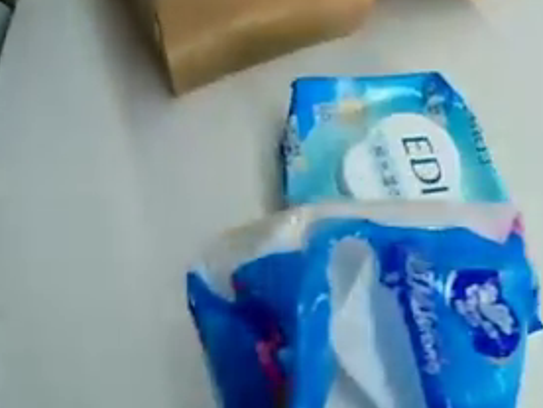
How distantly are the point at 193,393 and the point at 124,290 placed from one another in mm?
67

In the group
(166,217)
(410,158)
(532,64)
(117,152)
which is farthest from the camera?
(532,64)

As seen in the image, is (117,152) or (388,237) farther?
(117,152)

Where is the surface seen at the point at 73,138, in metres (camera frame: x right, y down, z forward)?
(-0.140, -0.048, 0.265)

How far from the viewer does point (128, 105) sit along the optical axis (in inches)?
10.87

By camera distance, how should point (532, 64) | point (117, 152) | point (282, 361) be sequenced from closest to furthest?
point (282, 361), point (117, 152), point (532, 64)

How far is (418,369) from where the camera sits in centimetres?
6.5

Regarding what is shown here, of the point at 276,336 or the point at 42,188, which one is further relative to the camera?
the point at 42,188

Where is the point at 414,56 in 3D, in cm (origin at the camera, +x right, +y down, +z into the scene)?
(10.6, -12.0, 30.0)

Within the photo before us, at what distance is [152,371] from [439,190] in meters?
0.179

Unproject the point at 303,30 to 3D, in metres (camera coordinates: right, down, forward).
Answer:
(0.017, -0.124, 0.278)

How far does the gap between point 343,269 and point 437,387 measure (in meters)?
0.029

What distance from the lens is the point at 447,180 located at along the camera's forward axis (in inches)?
8.17

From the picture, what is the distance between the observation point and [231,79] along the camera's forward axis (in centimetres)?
28.4

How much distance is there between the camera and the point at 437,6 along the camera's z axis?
33.5 cm

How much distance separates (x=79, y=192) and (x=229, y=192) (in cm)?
9.9

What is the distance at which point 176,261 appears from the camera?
226 millimetres

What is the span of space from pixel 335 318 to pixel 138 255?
17.7 centimetres

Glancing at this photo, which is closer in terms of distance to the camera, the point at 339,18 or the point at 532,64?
the point at 339,18

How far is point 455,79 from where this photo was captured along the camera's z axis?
29.2 centimetres

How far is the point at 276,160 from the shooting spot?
25.4 cm

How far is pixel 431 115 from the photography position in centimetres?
22.6

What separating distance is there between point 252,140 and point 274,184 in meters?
0.034
